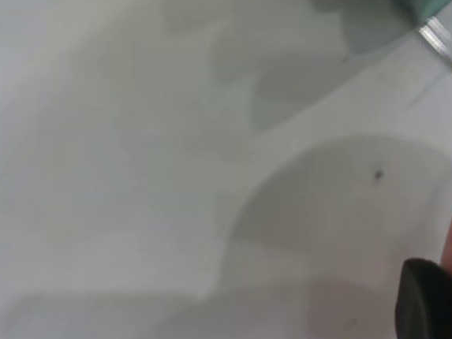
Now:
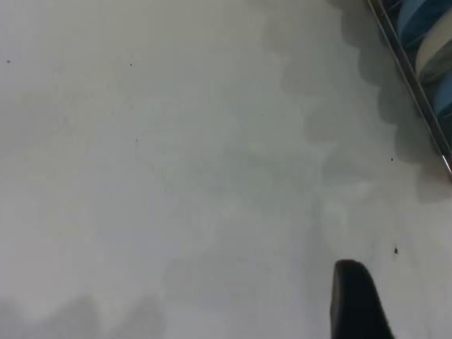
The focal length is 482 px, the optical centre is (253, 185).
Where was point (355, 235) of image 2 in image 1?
[318, 175]
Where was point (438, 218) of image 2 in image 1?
[426, 106]
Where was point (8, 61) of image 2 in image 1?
out of view
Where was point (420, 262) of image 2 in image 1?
[416, 170]
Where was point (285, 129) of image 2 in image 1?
[186, 84]
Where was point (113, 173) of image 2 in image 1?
out of view
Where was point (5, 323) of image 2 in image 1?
out of view
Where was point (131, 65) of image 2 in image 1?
out of view
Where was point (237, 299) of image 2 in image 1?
[183, 316]
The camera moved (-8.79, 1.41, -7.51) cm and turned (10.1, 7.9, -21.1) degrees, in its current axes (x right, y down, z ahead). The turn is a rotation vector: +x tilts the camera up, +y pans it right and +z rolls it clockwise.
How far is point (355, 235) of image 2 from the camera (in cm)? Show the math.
Same point in image 1: (318, 175)
Lens distortion: small
Without the rotation = (318, 175) rotated by (-10.1, -7.9, 21.1) degrees = (237, 271)
Shift in x = 237 − 355 = -118 px
Pixels from centre = 237 − 253 = -16 px
Depth = (focal length × move right − pixels from centre × move ahead) / shift = (482 × (-8.79) − (-16) × (-7.51)) / (-118) = (-4236.78 − 120.16) / (-118) = -4356.94 / (-118) = 36.9 cm
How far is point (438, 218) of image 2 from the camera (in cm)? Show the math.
Same point in image 1: (426, 106)
Lens distortion: small
Without the rotation = (426, 106) rotated by (-10.1, -7.9, 21.1) degrees = (356, 244)
Shift in x = 356 − 438 = -82 px
Pixels from centre = 356 − 253 = 103 px
Depth = (focal length × move right − pixels from centre × move ahead) / shift = (482 × (-8.79) − 103 × (-7.51)) / (-82) = (-4236.78 − (-773.53)) / (-82) = -3463.25 / (-82) = 42.2 cm
